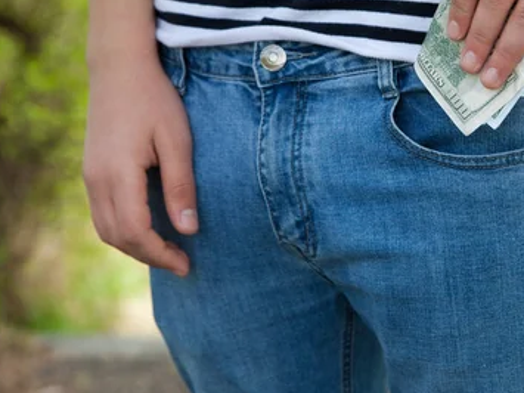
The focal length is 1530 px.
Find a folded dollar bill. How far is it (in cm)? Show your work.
Location: (467, 84)
Edge pixels: (421, 45), (511, 107)
Size in pixels = sqrt((511 - 421)^2 + (107 - 45)^2) = 109 px
Physical size ≈ 8.1 cm
Distance from the camera = focal length * physical size / size in pixels = 1530 * 8.1 / 109 = 113.7 cm
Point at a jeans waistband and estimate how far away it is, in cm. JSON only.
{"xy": [303, 65], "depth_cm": 120.5}
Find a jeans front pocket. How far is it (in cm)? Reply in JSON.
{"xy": [486, 141], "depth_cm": 116.3}
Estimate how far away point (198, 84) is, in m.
1.28
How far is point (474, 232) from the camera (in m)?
1.15
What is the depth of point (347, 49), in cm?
118.6
